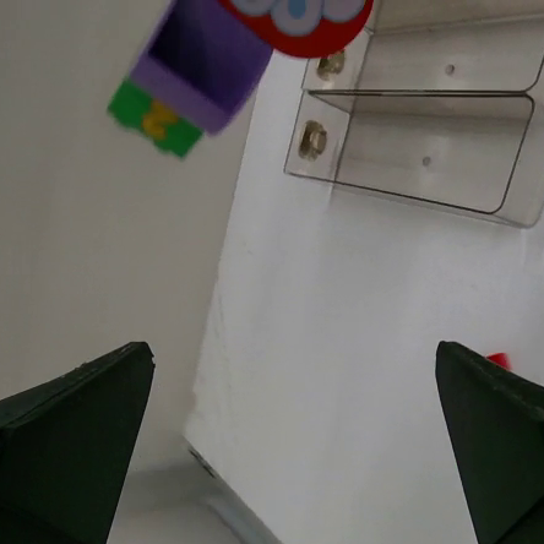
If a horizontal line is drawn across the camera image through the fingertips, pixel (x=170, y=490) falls below it.
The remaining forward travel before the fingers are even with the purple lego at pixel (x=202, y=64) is 71 millimeters.
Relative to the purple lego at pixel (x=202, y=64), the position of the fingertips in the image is lower.
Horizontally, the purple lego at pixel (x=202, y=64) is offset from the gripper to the left.
